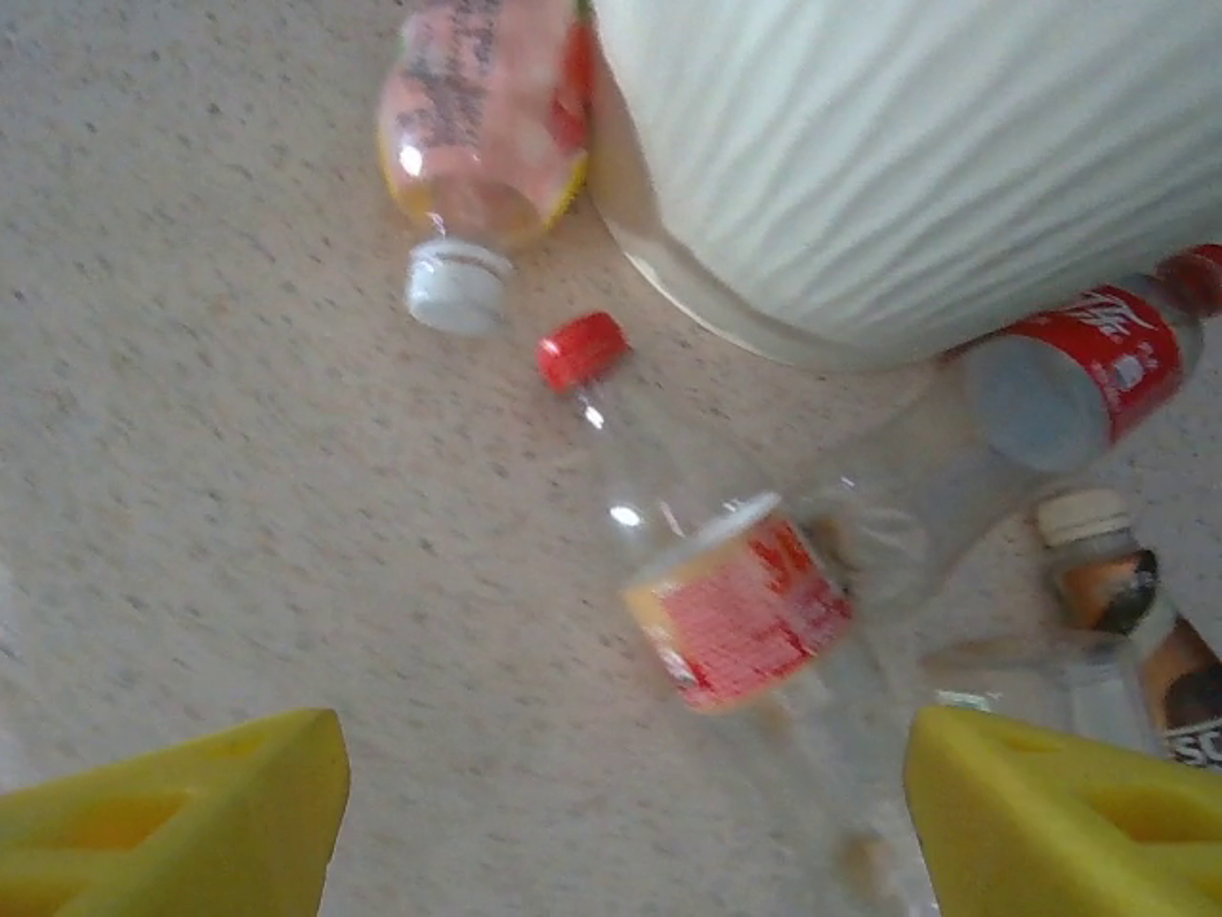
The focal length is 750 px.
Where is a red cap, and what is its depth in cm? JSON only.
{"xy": [583, 348], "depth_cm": 24.0}
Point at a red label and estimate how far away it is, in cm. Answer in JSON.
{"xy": [745, 612], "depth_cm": 21.6}
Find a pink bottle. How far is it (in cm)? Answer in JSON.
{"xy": [482, 113], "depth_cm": 22.3}
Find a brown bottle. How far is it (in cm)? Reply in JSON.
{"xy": [1104, 577], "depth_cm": 28.6}
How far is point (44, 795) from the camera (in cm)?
6.8
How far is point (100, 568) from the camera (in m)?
0.232
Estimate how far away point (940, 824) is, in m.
0.085
